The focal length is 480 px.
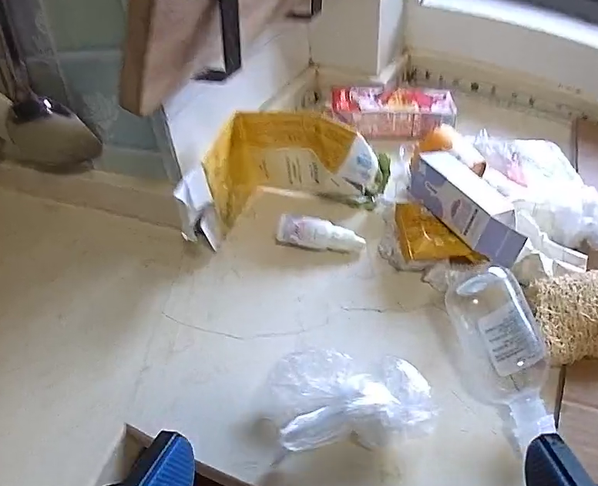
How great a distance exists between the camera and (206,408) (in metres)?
0.312

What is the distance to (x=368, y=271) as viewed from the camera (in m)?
0.387

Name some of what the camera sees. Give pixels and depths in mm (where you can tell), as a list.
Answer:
- crumpled clear plastic bag [351,400]
- yellow carton [266,158]: 433 mm
- red box [392,112]: 501 mm
- purple-white box [469,204]: 335 mm
- cream counter [27,320]: 388 mm
- clear plastic bottle [497,327]

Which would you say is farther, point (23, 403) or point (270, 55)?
point (270, 55)

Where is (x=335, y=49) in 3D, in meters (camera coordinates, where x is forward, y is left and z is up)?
(0.559, -0.039, 0.243)

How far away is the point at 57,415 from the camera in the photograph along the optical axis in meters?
0.317

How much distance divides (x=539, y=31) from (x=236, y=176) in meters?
0.423

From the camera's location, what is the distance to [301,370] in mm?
323

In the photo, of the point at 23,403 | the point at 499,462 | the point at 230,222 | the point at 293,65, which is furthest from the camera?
the point at 293,65

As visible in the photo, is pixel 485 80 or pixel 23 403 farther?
pixel 485 80

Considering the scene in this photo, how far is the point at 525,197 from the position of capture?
402mm

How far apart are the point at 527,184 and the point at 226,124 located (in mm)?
290

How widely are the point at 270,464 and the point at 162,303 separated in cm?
16.9

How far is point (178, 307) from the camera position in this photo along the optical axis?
0.379 meters

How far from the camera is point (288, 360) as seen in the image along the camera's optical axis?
0.329m

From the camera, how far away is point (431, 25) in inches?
22.68

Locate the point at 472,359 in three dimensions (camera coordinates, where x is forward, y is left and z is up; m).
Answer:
(0.317, -0.124, -0.083)

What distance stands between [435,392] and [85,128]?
0.368 meters
